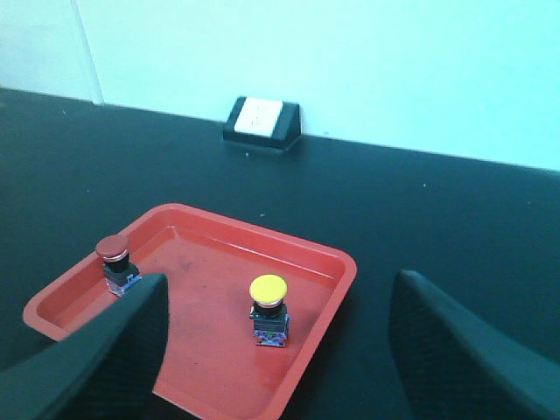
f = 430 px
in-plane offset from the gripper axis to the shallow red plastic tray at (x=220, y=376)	5.7 cm left and 26.5 cm down.
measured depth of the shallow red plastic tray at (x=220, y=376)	44.9 cm.
